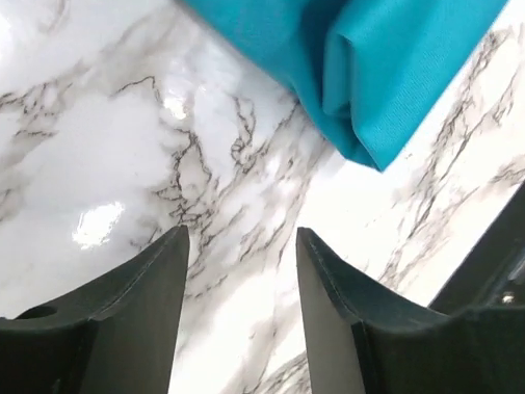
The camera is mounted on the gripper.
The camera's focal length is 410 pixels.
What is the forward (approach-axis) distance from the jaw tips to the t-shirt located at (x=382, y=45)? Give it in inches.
2
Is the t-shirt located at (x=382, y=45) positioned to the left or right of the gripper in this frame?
right
